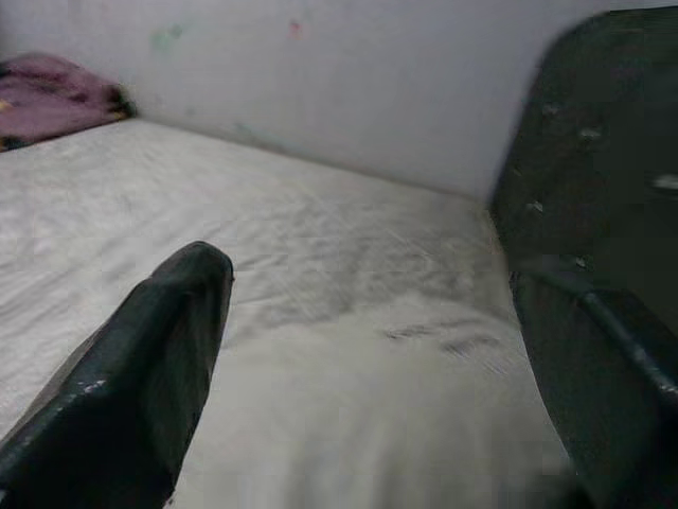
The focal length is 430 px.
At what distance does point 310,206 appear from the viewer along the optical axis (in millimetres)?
1096

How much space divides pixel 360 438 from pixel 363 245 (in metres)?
0.65

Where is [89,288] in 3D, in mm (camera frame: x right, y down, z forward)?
(-396, 59, 682)

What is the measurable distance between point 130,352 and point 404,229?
40.57 inches

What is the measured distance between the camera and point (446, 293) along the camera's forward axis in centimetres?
85.8

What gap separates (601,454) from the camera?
0.07 meters

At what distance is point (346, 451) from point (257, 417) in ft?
0.25

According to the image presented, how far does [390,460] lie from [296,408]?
0.09m

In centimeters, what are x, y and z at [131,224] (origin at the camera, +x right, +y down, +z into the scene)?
(-42.0, -5.5, 87.2)

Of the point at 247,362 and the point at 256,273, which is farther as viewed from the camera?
the point at 256,273

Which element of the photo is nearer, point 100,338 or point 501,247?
point 100,338

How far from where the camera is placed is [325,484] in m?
0.31

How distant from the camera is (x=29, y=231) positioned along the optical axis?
2.593 feet

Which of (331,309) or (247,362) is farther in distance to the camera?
(331,309)

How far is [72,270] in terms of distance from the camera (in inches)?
28.10

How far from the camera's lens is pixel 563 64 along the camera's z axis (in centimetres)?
93.4

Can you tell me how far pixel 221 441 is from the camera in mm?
328

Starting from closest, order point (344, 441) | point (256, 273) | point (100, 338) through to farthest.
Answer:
point (100, 338) < point (344, 441) < point (256, 273)

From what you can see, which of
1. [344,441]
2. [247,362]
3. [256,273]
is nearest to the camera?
[344,441]

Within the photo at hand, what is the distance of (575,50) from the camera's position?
0.90m

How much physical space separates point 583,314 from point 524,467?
1.207 feet

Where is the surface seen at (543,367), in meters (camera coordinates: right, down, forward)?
(0.043, 0.024, 0.090)
